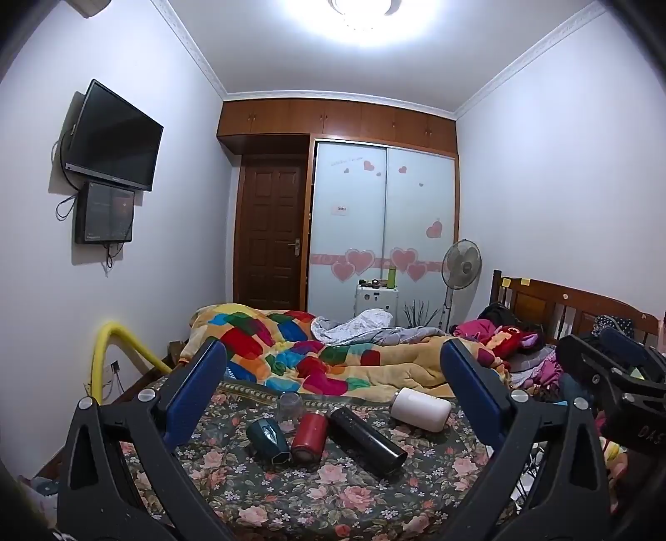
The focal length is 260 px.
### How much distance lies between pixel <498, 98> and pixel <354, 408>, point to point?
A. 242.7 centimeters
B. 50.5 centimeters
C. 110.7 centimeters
A

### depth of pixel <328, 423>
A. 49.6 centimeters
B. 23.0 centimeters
A

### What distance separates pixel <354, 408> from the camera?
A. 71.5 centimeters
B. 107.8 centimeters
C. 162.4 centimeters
A

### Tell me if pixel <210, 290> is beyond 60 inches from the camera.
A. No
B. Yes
B

